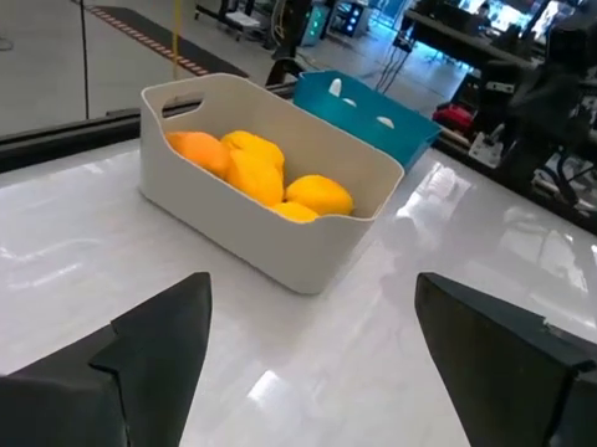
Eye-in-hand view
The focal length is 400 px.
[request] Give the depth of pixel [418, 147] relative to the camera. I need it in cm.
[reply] approximately 49.3cm
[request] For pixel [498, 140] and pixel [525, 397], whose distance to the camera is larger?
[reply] pixel [498, 140]
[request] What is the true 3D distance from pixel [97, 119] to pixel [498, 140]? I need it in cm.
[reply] approximately 71.6cm
